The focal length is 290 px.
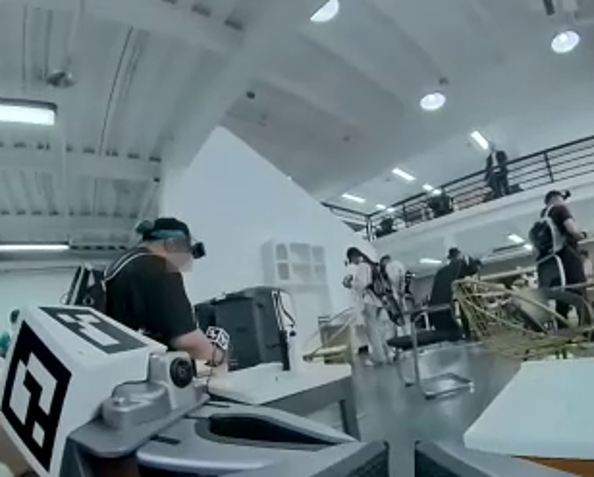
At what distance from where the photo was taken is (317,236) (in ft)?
16.808

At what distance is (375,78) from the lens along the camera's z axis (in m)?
5.914

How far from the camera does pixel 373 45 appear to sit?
5211 mm

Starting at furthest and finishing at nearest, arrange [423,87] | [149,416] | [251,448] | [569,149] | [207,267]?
[423,87], [569,149], [207,267], [149,416], [251,448]

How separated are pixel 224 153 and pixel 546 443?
4587mm

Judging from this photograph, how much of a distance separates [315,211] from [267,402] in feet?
15.192

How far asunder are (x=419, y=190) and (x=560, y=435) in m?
7.877

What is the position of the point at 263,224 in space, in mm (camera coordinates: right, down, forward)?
(-488, -197, 4466)

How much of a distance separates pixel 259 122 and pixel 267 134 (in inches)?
14.66

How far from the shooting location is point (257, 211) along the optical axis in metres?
4.462

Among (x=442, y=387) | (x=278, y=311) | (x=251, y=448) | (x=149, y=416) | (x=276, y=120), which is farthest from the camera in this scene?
(x=276, y=120)

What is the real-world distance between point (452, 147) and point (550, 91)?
8.443ft

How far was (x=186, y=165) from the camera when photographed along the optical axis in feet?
9.966

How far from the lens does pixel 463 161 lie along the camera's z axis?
633.1 cm

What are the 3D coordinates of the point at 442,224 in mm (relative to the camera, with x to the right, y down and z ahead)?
(3274, -419, 6215)

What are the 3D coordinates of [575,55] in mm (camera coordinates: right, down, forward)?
(4889, -4082, 3761)

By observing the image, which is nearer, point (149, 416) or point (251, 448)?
point (251, 448)

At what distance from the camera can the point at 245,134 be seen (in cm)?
738.2

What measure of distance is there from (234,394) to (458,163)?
725.1 centimetres

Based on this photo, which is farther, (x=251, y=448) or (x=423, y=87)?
(x=423, y=87)

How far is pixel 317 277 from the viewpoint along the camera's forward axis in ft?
15.414

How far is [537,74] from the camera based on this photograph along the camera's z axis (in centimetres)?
452.7

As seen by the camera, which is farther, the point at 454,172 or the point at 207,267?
the point at 454,172
